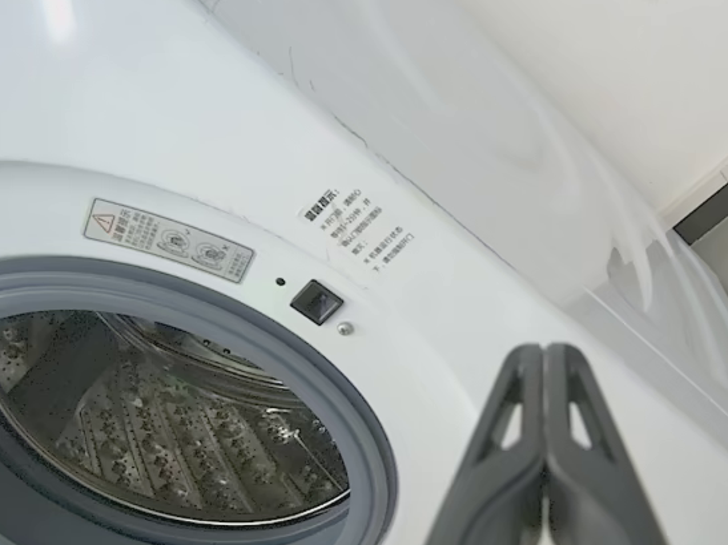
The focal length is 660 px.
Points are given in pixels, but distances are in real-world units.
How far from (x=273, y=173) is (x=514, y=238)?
13.5 cm

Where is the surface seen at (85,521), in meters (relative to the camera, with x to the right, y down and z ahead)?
(-0.233, 0.215, 0.617)

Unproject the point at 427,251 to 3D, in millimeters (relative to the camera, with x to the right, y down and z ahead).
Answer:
(33, -11, 343)

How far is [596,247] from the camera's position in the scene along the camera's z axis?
487 millimetres

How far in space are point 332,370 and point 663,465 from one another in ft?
0.738

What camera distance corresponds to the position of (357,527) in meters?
0.494

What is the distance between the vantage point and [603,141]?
0.907 metres

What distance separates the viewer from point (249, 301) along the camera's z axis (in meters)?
0.405

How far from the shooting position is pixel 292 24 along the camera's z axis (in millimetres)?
362

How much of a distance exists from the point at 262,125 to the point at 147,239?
110mm

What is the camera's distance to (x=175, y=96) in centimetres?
32.6

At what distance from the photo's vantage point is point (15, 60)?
33.3cm

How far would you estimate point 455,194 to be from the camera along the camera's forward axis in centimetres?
35.9

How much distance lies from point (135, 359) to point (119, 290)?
49.7 cm

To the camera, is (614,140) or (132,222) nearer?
(132,222)

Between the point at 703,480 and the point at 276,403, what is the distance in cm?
65.7

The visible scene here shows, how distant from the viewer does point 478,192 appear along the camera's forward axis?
38.5 cm

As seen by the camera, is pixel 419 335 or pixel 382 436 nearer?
pixel 419 335

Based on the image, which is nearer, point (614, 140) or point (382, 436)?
point (382, 436)

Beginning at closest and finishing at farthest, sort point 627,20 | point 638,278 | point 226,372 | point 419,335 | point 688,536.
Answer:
point 419,335, point 688,536, point 638,278, point 627,20, point 226,372

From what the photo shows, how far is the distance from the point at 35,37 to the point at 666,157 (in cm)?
80.6

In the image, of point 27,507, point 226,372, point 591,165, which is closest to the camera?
point 27,507

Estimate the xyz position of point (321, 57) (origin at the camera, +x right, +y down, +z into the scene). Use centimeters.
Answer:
(-1.9, -10.8, 35.7)
